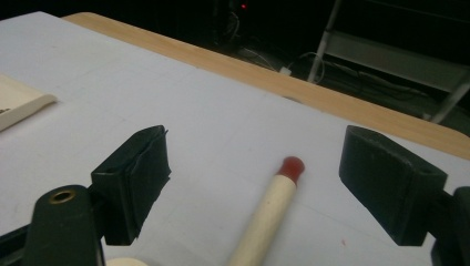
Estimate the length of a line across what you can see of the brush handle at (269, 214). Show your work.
Actual size ≈ 2.3 cm
Endpoints: (256, 208), (282, 221)
Size in pixels = √((282 - 256)² + (221 - 208)²) = 29 px
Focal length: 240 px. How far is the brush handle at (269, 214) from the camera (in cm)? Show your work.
Distance from the camera = focal length · actual size / size in pixels = 240 · 2.3 / 29 = 19.0 cm
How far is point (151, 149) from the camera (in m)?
0.085
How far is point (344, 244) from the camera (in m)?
0.194
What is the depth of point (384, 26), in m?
1.295
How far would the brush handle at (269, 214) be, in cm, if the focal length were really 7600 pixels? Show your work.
Distance from the camera = focal length · actual size / size in pixels = 7600 · 2.3 / 29 = 602.8 cm
